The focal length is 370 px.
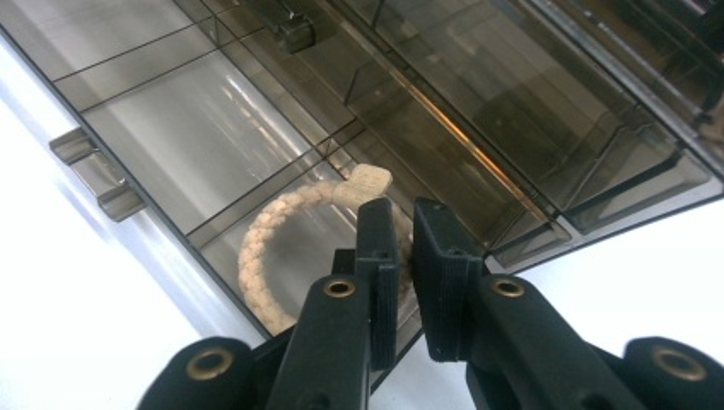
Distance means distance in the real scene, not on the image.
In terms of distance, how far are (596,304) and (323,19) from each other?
0.574 feet

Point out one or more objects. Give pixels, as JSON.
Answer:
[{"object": "braided cream bracelet", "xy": [282, 248]}]

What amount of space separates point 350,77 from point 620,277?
0.558ft

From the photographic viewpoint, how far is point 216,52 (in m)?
0.17

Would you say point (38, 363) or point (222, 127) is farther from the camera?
point (222, 127)

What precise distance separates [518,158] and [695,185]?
0.118 feet

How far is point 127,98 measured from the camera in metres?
0.15

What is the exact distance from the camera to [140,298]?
12.4 centimetres

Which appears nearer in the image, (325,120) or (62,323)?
(62,323)

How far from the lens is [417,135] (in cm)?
11.8

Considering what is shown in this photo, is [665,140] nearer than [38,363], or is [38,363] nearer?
[665,140]

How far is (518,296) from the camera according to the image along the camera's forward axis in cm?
6.5

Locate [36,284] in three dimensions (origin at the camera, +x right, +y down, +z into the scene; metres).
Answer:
(-0.103, 0.025, 0.117)

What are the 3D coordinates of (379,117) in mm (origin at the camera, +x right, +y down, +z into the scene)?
(6, -30, 125)

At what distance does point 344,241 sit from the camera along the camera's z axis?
147 mm

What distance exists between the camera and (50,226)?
0.408 feet

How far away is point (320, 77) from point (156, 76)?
0.07m

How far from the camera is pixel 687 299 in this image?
0.639 feet
